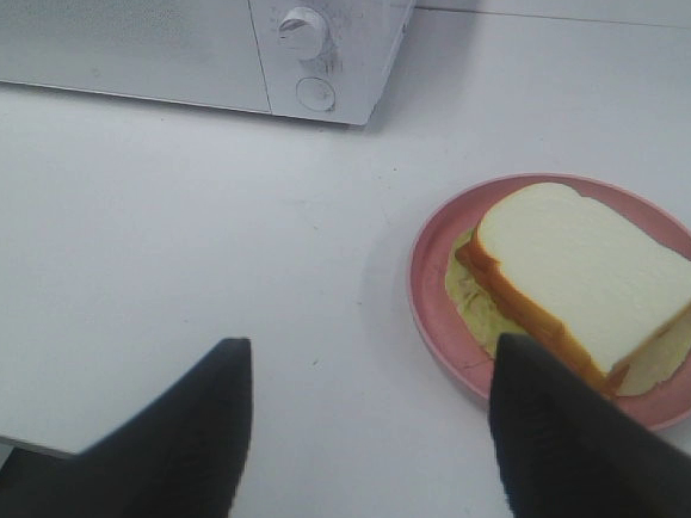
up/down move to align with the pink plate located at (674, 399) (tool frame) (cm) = down: 15.0
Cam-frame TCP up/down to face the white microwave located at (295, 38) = up
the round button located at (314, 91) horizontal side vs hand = left
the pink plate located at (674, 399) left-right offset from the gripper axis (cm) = right: 18.3
